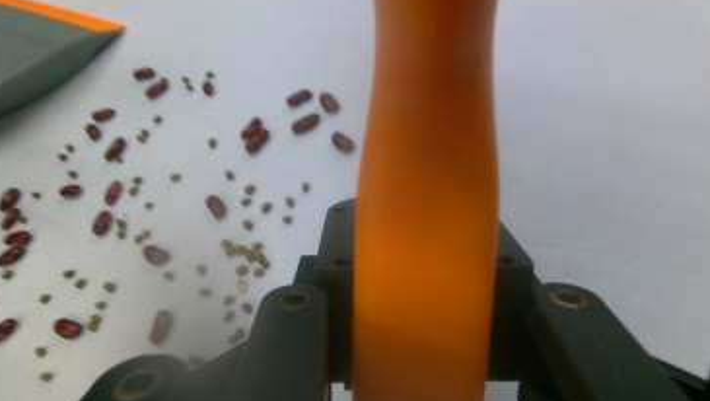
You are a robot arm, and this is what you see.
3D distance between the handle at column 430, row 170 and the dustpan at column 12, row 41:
43 centimetres.
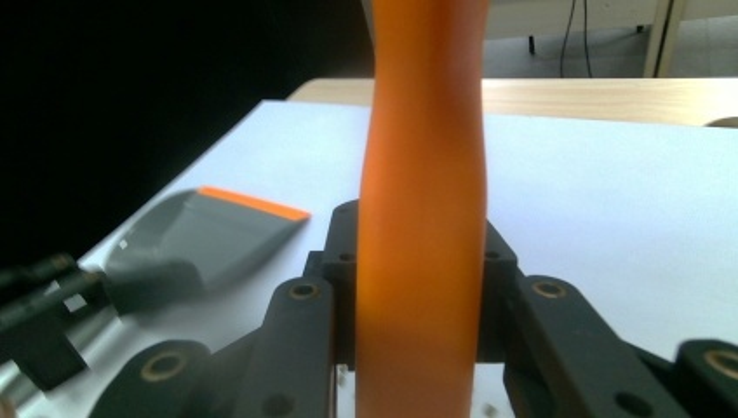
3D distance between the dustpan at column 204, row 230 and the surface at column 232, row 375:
35 centimetres.
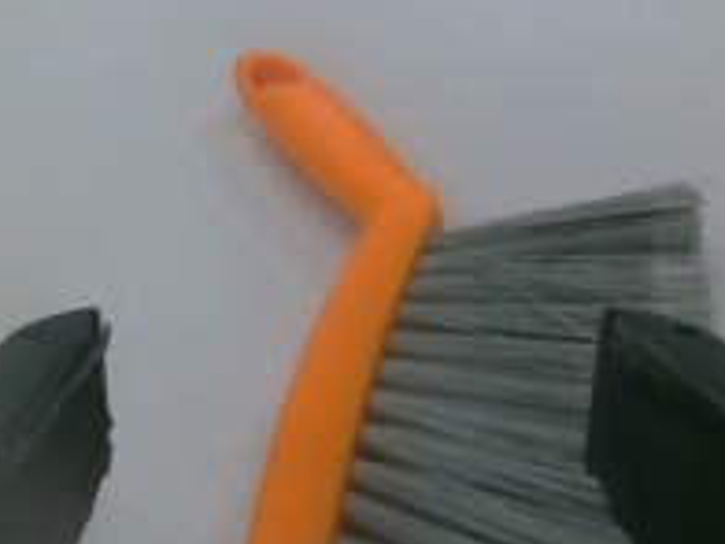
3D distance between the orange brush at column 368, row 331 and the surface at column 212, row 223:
7 centimetres.
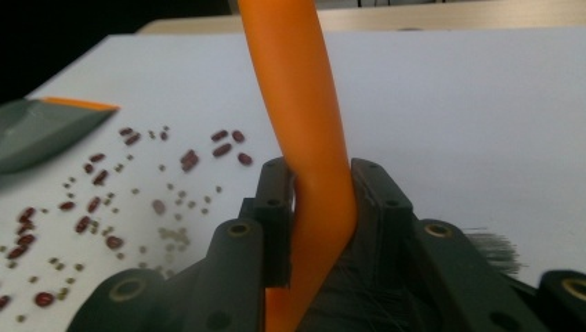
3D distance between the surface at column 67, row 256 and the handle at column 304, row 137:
25 centimetres.
